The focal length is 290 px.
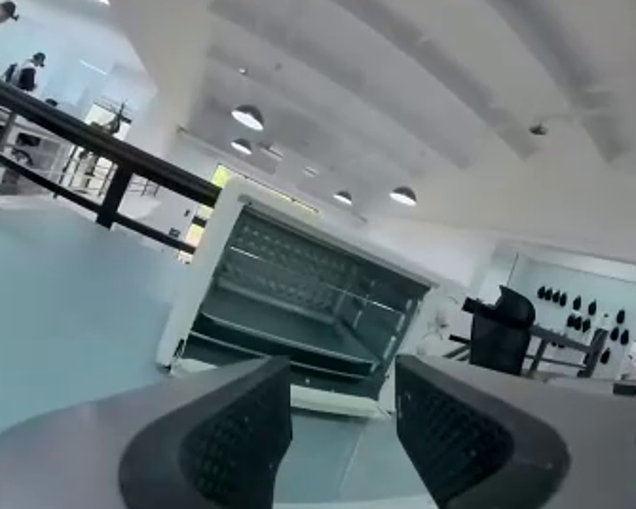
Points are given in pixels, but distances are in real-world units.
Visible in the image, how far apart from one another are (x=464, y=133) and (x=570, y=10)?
2737 millimetres

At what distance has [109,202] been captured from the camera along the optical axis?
86.0cm

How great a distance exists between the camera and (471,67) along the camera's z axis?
113.93 inches

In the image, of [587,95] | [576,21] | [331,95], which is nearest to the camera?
[576,21]

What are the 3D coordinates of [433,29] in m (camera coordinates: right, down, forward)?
(1.323, -2.635, 2.597)

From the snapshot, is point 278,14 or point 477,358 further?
point 278,14

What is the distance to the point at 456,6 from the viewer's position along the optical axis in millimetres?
2134

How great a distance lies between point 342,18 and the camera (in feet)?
9.711

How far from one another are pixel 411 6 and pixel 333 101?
2.248m

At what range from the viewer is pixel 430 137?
455.9cm

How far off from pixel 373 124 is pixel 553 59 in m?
3.131

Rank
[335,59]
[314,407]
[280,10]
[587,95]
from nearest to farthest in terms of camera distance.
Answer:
[314,407] < [587,95] < [280,10] < [335,59]

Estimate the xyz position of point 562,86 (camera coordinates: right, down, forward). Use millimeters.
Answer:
(2754, -1854, 2231)

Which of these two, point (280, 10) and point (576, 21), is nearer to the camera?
point (576, 21)

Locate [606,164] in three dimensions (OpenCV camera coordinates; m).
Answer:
(4.222, -1.221, 2.886)

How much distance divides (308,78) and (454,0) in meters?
2.657

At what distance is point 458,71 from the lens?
307.7 centimetres

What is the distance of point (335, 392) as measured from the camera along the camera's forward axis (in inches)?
18.04

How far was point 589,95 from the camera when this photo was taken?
7.141 feet

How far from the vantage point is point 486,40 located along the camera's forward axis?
2.370m

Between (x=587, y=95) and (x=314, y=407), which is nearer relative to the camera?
(x=314, y=407)

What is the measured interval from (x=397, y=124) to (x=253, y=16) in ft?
9.505

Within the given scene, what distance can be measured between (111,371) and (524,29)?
3.586 m
